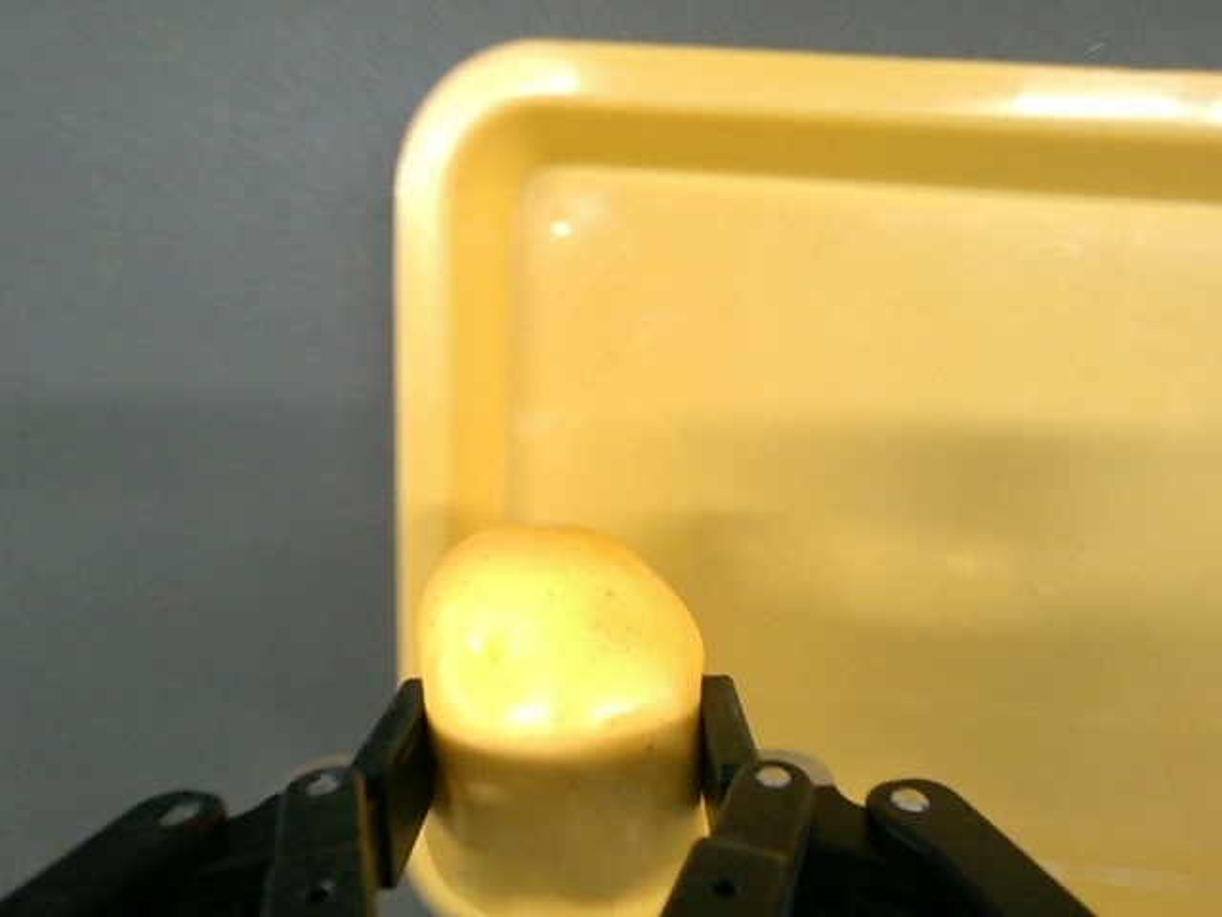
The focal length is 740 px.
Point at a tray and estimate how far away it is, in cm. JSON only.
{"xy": [846, 333], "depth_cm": 21.3}
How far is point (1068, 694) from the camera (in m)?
0.233
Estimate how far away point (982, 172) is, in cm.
19.9
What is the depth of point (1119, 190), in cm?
19.9
